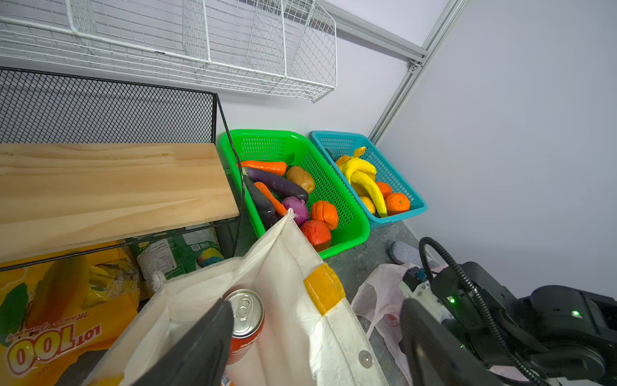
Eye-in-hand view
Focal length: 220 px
sideways offset the red cola can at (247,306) vs gripper
Answer in millimeters.
Roughly 81 mm to the left for the red cola can.
